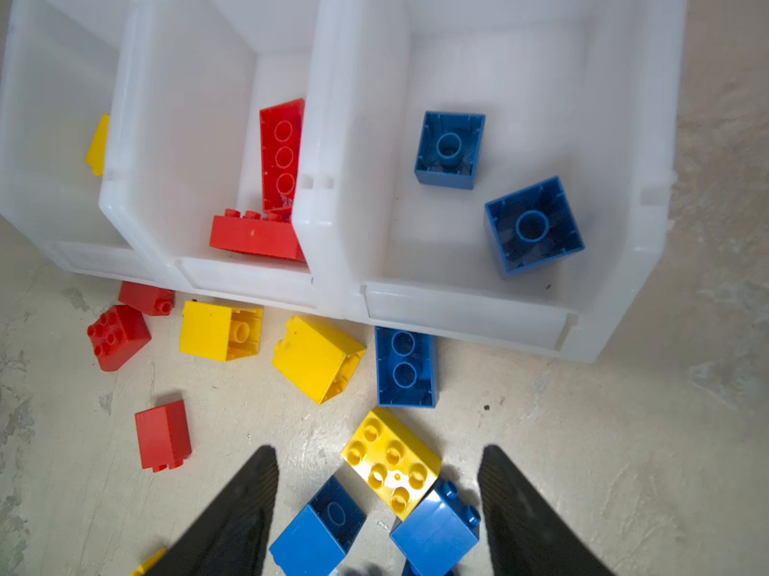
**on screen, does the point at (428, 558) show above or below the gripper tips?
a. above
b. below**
b

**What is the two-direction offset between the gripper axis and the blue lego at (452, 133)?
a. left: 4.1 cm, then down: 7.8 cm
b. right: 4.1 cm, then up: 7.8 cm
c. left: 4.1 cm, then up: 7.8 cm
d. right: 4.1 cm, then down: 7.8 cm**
b

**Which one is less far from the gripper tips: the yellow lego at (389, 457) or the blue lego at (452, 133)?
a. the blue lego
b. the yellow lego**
b

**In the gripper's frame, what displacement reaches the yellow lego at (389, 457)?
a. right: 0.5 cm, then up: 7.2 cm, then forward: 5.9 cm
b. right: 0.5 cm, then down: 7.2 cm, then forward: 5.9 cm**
b

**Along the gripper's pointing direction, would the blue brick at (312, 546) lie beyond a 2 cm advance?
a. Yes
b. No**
a

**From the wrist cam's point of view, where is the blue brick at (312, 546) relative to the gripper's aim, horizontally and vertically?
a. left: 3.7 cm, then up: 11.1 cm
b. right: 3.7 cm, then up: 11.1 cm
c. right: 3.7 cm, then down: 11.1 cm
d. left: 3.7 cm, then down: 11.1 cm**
d

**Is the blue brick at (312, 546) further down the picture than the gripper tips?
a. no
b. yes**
b

